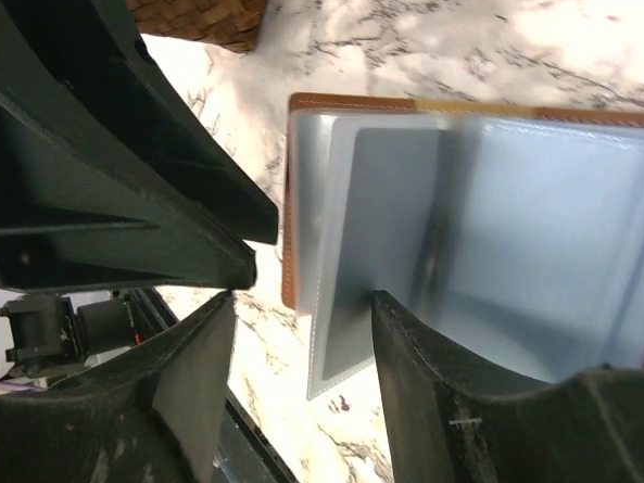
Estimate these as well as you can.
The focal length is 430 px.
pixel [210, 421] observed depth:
110 mm.
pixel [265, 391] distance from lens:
311 mm.
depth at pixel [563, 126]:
122 mm.
